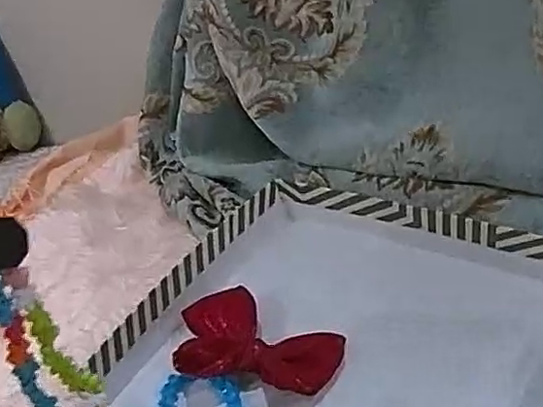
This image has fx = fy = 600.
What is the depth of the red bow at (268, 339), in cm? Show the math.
Physical span ~ 10.1 cm
Edge pixels: (187, 326), (343, 352)
Span in the image = sqrt((343 - 187)**2 + (352 - 326)**2) = 158 px
Depth = focal length * physical span / span in the image = 600 * 10.1 / 158 = 38.4 cm
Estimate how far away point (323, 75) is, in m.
0.463
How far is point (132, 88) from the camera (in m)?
0.663
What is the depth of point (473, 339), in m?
0.355
